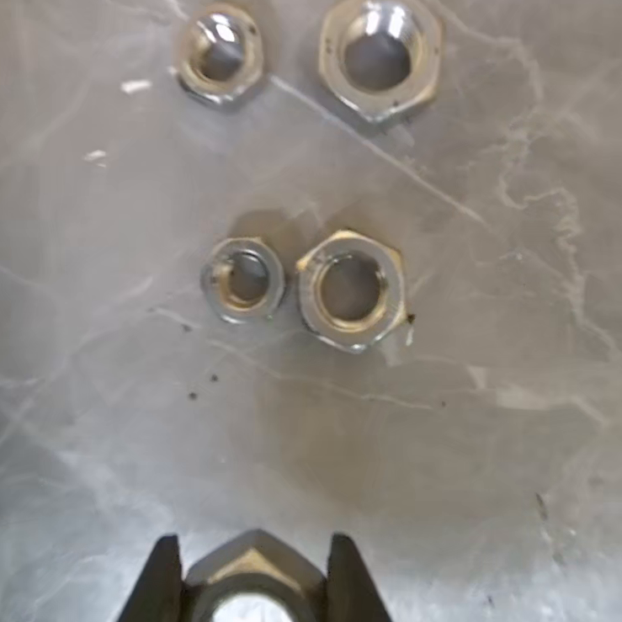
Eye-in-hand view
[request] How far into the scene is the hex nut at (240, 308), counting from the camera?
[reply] 12.0 centimeters.
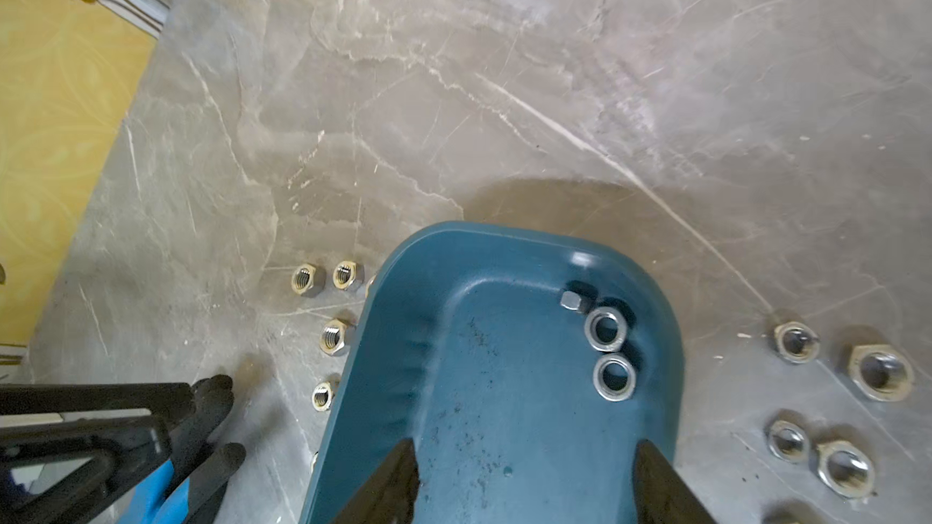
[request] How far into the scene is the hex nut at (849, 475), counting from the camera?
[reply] 16.7 centimeters.
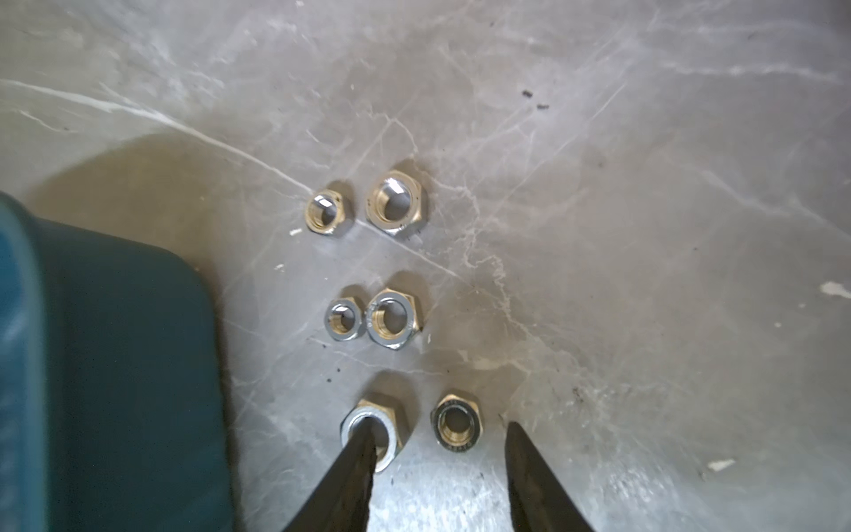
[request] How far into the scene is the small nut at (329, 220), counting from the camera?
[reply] 14.1 centimeters.
